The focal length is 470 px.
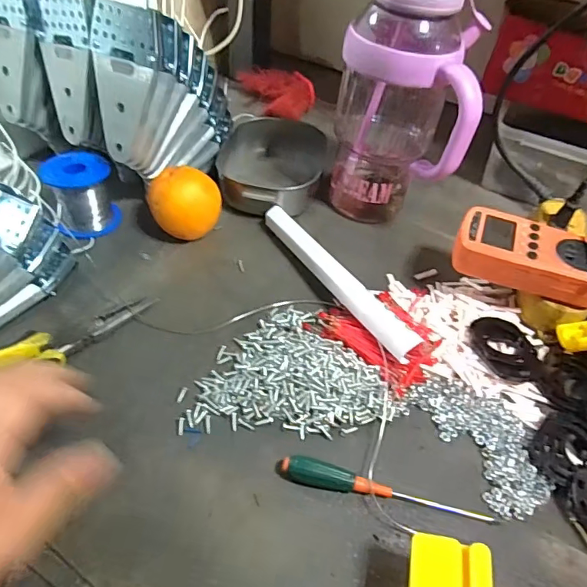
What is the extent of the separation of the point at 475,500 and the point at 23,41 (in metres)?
0.58

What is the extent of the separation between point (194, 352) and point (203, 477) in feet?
0.35

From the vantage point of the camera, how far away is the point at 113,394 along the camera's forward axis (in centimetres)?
36.5

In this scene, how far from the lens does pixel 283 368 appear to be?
15.06 inches

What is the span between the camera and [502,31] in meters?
0.58

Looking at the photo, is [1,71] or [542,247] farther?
[1,71]

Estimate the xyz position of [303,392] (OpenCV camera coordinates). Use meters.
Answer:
(0.008, 0.078, 0.368)

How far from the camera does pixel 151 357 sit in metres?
0.40

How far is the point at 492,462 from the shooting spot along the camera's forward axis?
1.142 feet

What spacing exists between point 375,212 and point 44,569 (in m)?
0.44

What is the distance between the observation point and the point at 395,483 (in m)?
0.34

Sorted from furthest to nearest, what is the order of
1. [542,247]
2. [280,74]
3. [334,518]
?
[280,74]
[542,247]
[334,518]

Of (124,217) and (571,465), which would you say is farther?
(124,217)

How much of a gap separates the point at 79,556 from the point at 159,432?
0.295ft

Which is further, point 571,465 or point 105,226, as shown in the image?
point 105,226

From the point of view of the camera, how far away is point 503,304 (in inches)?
18.10

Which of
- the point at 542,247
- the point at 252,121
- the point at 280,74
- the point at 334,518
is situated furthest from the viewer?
the point at 280,74

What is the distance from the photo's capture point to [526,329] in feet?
1.42

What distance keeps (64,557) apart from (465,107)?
44.6 centimetres

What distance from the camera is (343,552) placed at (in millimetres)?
302

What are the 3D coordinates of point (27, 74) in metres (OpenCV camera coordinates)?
(-0.273, -0.224, 0.488)

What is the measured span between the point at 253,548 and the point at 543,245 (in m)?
0.34

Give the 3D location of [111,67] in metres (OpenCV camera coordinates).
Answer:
(-0.166, -0.206, 0.436)
